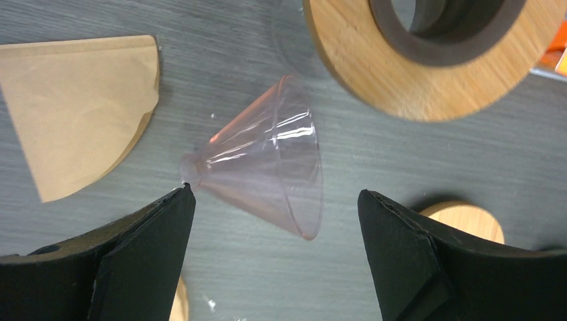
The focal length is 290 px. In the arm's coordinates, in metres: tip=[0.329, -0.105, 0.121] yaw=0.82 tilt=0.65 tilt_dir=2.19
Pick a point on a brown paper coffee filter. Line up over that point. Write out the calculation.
Brown paper coffee filter: at (79, 85)
Going straight down, the gripper lands at: (260, 155)
Gap right in the image: about -0.132 m
Gap up in the image: about 0.057 m
Image right, in the arm's axes = (cos(yaw), sin(yaw)) = (cos(0.82), sin(0.82)) = (0.682, 0.731)
Image up, in the arm's axes = (-sin(yaw), cos(yaw)) = (-0.731, 0.682)
Move = gap right * image right + gap up * image up = -0.132 * (0.682, 0.731) + 0.057 * (-0.731, 0.682) = (-0.132, -0.058) m
Target = tip + move = (0.329, -0.105) + (-0.132, -0.058) = (0.197, -0.163) m
Distance to move = sqrt((-0.132)^2 + (-0.058)^2) = 0.144 m
Lined up before the move (within 0.02 m)? 0.144 >= 0.02, so no
